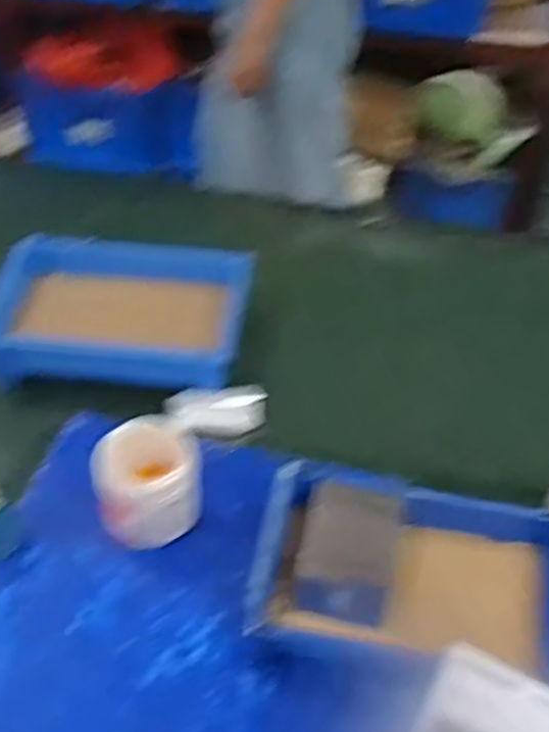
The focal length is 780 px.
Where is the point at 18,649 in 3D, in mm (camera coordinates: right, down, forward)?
(-252, 279, 719)

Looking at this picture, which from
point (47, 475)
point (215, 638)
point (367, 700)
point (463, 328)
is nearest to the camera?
point (367, 700)

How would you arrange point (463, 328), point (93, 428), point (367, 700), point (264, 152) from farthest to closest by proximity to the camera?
point (264, 152) → point (463, 328) → point (93, 428) → point (367, 700)

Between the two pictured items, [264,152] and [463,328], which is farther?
[264,152]

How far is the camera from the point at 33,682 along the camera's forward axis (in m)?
0.70

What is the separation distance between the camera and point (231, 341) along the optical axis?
0.96m

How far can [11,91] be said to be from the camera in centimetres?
251.1

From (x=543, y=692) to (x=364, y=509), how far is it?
0.938 ft

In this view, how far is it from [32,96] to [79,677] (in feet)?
7.15

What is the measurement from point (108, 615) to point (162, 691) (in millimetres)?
100

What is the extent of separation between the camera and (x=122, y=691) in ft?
2.29

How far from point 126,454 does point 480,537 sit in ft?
1.24

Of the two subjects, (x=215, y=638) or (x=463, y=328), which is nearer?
(x=215, y=638)

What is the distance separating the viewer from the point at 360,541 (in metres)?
0.78

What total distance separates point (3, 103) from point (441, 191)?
133.7cm

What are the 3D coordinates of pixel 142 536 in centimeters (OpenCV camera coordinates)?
(-13.9, 17.9, 79.5)

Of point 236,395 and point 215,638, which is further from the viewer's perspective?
point 236,395

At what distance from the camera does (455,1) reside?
2059 millimetres

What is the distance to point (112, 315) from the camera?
3.546 feet

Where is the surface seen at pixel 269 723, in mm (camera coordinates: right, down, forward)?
(-3, 331, 677)

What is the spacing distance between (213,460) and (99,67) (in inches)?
73.11

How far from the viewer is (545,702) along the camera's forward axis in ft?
1.75

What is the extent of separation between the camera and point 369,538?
0.79 m
